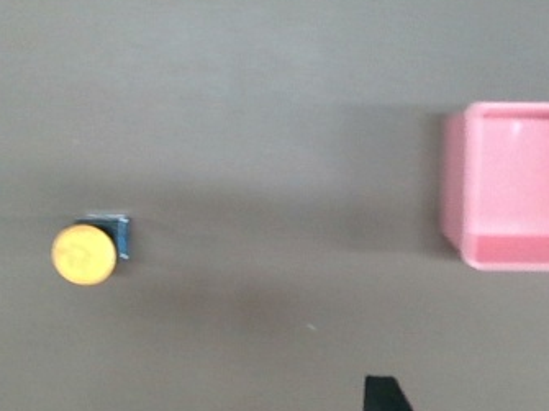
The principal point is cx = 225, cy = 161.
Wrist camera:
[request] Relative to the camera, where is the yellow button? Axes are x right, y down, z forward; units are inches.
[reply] (-3.5, 2.2, 15.9)
